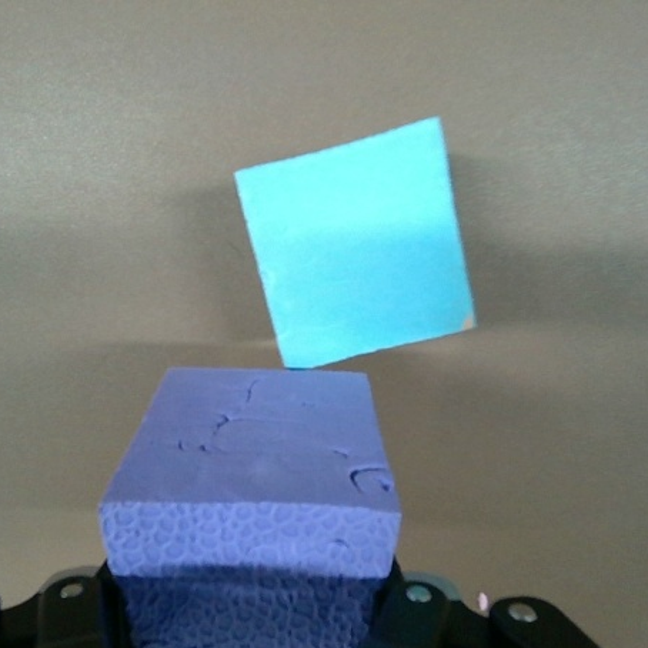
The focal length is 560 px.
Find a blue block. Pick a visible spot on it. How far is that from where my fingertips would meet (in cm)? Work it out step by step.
Where the fingertips would meet: at (259, 557), depth ~ 16.4 cm
Blue block: at (351, 221), depth ~ 15.7 cm
Forward = object depth - fingertip depth = 15.7 - 16.4 = -0.7 cm
Right of the fingertips ~ 2.7 cm
Down from the fingertips ~ -9.8 cm
Distance = sqrt(forward**2 + right**2 + down**2) = sqrt((-0.7)**2 + 2.7**2 + (-9.8)**2) = 10.2 cm
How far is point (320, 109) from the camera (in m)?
0.203
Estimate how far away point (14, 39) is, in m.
0.200
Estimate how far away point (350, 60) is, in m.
0.199
